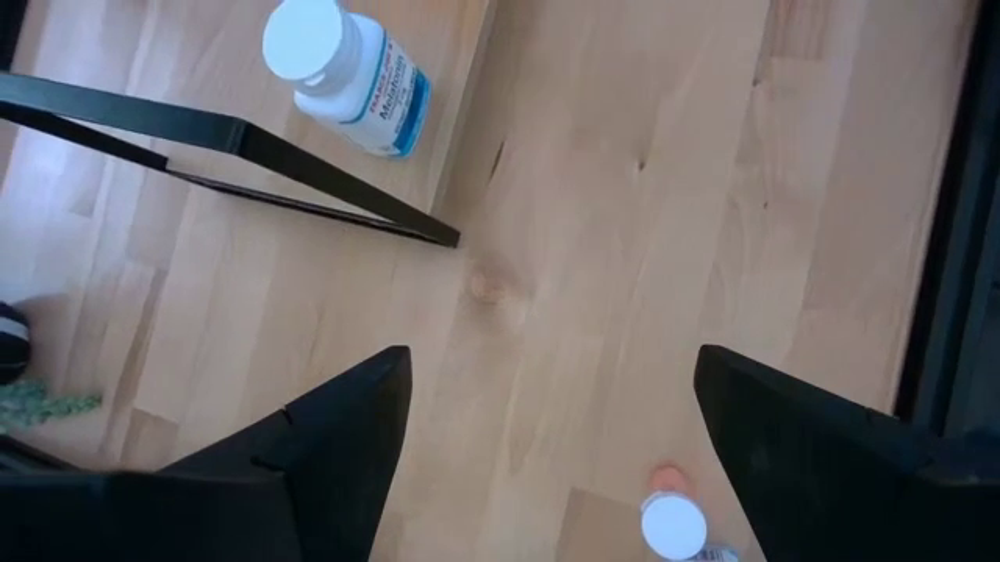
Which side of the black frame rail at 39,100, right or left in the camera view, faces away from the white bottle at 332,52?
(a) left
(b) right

(a) left

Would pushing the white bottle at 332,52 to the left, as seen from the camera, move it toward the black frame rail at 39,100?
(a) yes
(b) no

(a) yes

